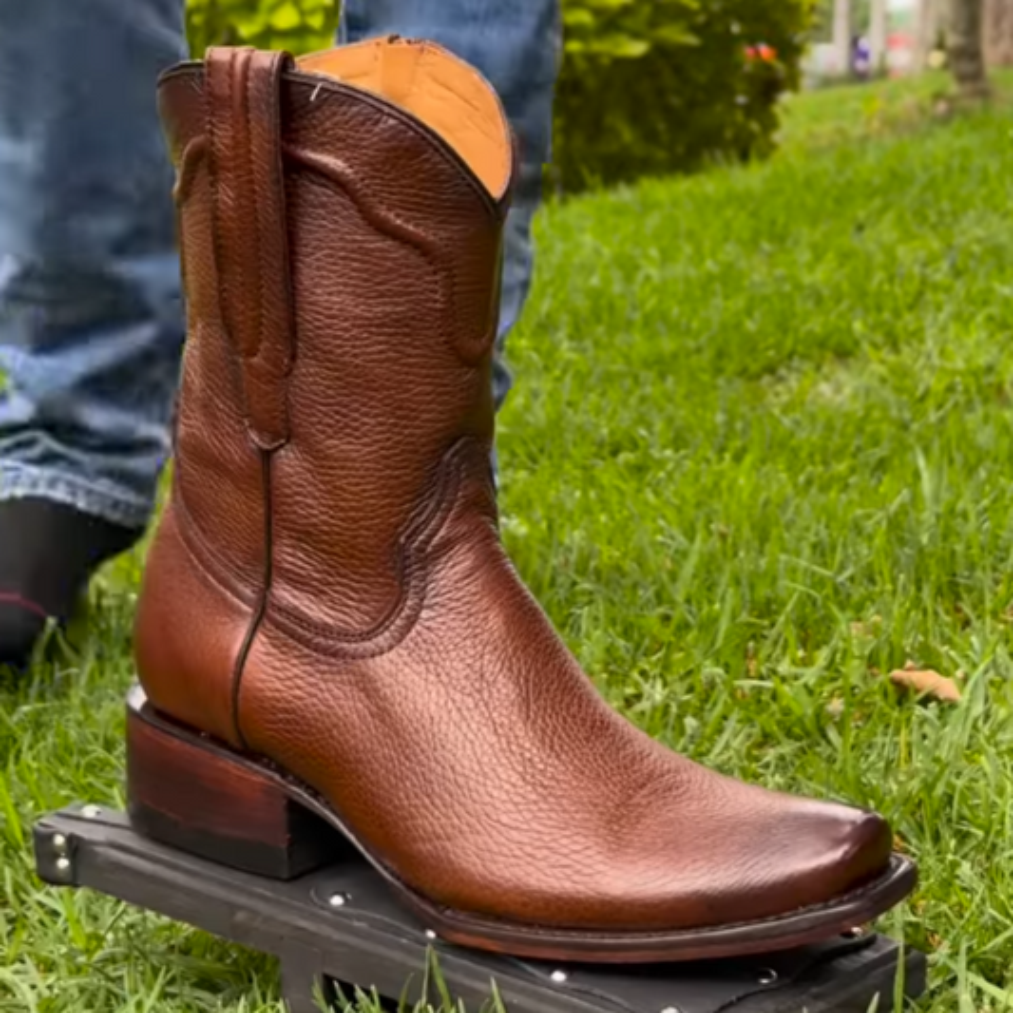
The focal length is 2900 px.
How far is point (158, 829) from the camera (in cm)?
105.9
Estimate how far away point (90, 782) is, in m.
1.219
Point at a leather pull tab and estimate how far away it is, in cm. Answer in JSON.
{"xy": [251, 227], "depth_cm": 100.3}
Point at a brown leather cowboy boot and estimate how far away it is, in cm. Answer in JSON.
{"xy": [403, 557], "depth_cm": 101.3}
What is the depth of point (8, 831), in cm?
117.2
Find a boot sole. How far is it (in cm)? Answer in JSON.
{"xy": [316, 837], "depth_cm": 103.4}
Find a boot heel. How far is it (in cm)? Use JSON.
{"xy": [217, 802], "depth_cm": 104.0}
